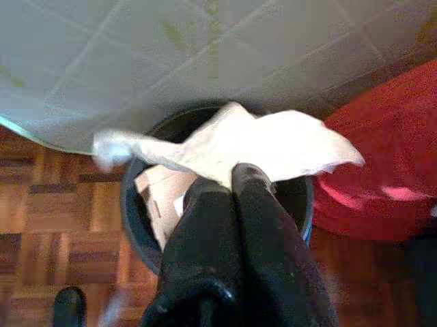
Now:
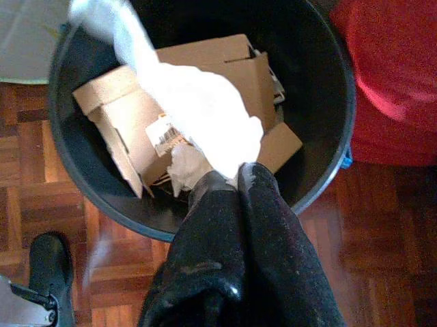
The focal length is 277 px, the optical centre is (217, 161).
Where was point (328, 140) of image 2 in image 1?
[300, 223]
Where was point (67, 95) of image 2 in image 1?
[131, 180]
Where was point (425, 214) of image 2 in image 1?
[402, 285]
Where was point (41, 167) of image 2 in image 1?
[88, 218]
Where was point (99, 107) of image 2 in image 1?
[148, 186]
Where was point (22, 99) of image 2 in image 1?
[82, 164]
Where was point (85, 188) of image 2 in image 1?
[137, 244]
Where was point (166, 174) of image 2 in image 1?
hidden
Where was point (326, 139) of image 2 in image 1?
[299, 221]
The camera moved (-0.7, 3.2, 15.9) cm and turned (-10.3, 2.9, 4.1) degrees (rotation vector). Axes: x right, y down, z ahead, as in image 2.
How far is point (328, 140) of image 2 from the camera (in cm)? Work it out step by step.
Same point in image 1: (300, 223)
Lens distortion: small
With the camera's turn undone = (300, 223) rotated by (10.3, -2.9, -4.1) degrees = (286, 166)
Shift in x = 286 - 328 = -42 px
Pixels from centre = 286 - 217 = 69 px
Depth = (focal length · move right - pixels from centre · move ahead) / shift = (277 · (-0.7) - 69 · 15.9) / (-42) = (-193.9 - 1097.1) / (-42) = -1291 / (-42) = 30.7 cm
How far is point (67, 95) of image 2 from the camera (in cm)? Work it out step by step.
Same point in image 1: (131, 180)
Lens distortion: small
With the camera's turn undone = (131, 180) rotated by (10.3, -2.9, -4.1) degrees = (115, 137)
Shift in x = 115 - 67 = 48 px
Pixels from centre = 115 - 217 = -102 px
Depth = (focal length · move right - pixels from centre · move ahead) / shift = (277 · (-0.7) - (-102) · 15.9) / 48 = (-193.9 - (-1621.8)) / 48 = 1427.9 / 48 = 29.7 cm
